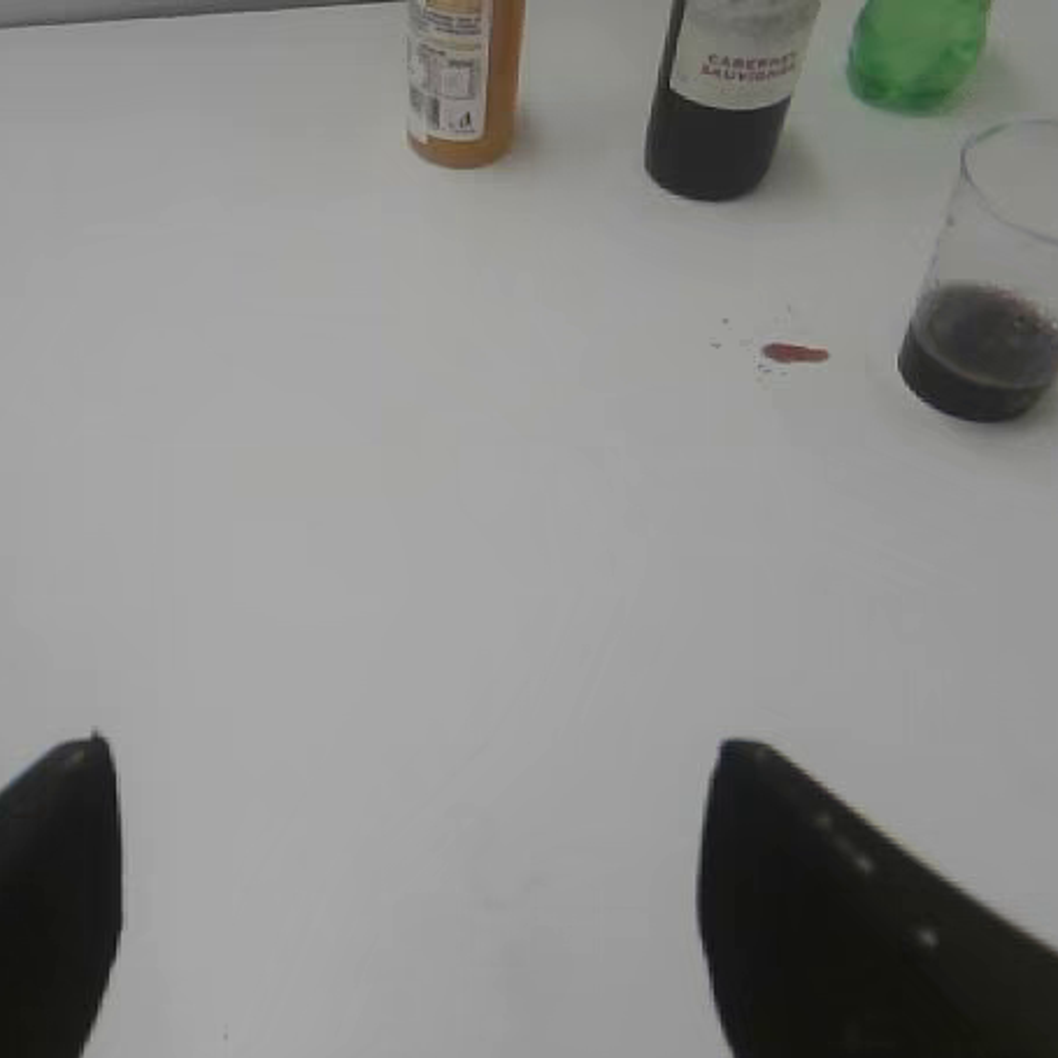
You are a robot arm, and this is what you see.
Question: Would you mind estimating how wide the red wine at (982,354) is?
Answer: roughly 5.2 cm

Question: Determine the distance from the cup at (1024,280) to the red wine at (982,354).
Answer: roughly 3.4 cm

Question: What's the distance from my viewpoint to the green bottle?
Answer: roughly 53.6 cm

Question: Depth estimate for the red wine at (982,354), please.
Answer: roughly 40.3 cm

